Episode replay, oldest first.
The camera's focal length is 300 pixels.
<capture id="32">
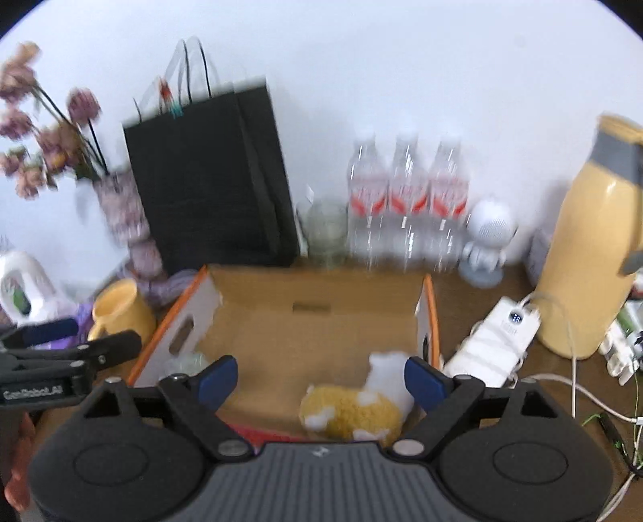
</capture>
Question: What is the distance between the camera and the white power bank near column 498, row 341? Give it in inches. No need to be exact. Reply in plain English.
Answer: It's about 12 inches away.

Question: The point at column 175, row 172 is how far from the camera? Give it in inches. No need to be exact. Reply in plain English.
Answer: Close to 16 inches.

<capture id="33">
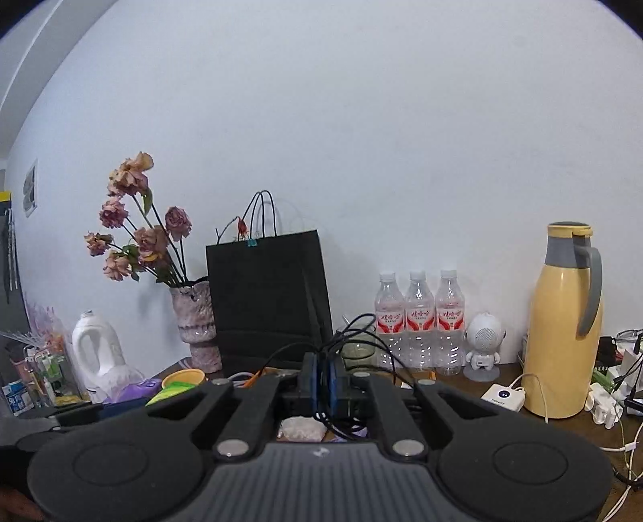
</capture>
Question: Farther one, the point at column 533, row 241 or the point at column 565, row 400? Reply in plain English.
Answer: Looks like the point at column 533, row 241.

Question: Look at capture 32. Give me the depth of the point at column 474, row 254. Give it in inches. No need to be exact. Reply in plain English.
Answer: The depth is 18 inches.

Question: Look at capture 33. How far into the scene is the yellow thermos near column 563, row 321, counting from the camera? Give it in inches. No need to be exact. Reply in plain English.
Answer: Around 13 inches.

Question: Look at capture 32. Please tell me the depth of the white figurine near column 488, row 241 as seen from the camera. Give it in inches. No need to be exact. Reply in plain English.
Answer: The white figurine near column 488, row 241 sits about 16 inches away.

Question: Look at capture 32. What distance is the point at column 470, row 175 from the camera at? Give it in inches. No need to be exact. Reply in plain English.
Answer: Its depth is about 16 inches.

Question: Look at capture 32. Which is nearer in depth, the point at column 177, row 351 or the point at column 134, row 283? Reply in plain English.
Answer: Pretty sure it's the point at column 177, row 351.

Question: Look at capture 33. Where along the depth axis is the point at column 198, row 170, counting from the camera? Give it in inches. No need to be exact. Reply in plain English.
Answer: That's 28 inches.

